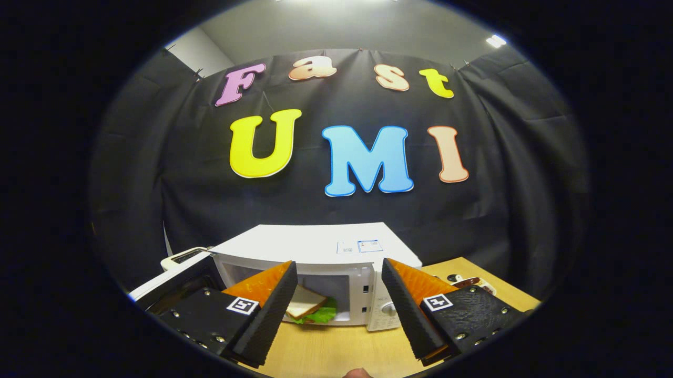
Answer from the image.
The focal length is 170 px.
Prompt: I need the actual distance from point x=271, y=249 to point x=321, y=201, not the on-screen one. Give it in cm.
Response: roughly 31.9 cm

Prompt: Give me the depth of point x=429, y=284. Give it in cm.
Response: roughly 8.9 cm

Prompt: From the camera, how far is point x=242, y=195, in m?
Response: roughly 0.593 m

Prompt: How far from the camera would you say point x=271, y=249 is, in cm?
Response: roughly 30.6 cm

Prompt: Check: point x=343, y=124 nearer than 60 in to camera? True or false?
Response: true

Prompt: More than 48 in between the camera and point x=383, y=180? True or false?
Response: false

